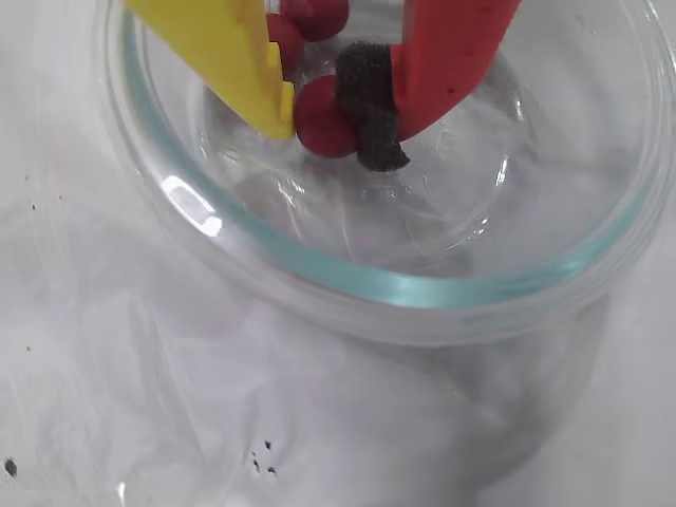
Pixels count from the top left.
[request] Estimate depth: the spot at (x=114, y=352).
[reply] 4.3 inches
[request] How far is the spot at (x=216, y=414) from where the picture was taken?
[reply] 4.2 inches
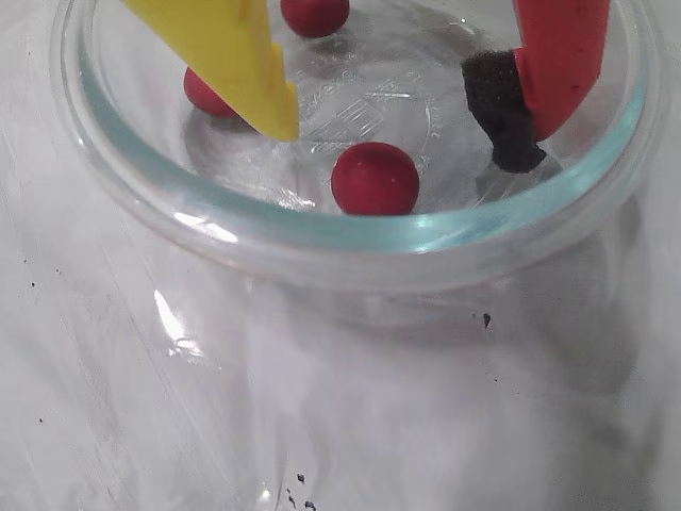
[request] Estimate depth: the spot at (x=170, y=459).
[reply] 4.1 inches
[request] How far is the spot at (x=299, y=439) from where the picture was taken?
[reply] 4.1 inches
